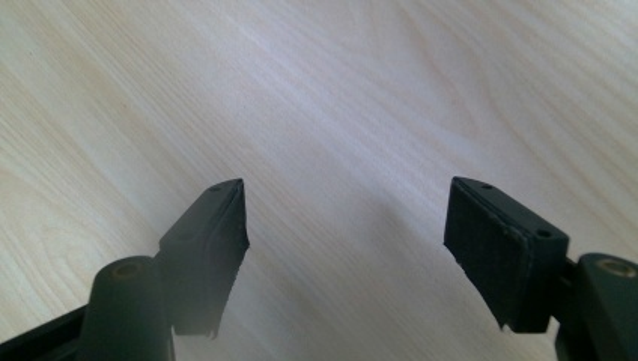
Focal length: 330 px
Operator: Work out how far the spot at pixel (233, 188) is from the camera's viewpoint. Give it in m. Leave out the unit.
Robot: 0.093
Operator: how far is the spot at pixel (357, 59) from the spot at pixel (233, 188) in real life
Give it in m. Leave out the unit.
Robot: 0.092
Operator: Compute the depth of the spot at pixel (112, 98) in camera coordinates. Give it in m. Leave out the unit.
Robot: 0.154
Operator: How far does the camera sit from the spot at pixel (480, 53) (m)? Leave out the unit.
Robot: 0.148
